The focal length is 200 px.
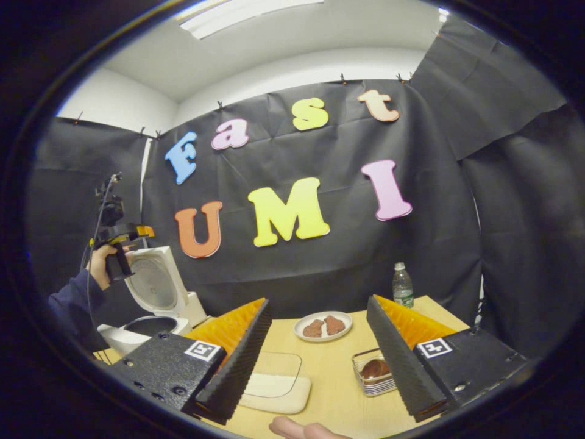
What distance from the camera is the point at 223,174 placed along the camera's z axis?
101.7 cm

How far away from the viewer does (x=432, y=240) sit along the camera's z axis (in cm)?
74.2

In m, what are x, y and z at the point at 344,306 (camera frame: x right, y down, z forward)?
(0.230, 0.453, 0.798)

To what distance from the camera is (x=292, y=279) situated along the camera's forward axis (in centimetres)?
85.6

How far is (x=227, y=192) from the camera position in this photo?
995 millimetres

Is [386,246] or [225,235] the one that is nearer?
[386,246]

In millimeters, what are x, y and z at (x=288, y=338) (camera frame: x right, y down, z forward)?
(-25, 453, 553)

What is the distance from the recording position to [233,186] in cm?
99.5

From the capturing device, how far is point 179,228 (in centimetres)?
98.8

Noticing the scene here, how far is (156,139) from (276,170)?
1119mm

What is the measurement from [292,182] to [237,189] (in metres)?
0.290

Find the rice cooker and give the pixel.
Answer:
[153, 298]

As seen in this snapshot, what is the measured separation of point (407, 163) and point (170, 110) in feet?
8.705

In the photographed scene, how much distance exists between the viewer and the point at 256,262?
2.951 feet

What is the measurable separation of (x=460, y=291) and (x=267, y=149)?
134.4cm

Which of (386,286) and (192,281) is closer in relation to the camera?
(386,286)

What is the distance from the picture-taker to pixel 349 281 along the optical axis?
2.673 feet

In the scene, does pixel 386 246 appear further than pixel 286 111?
No
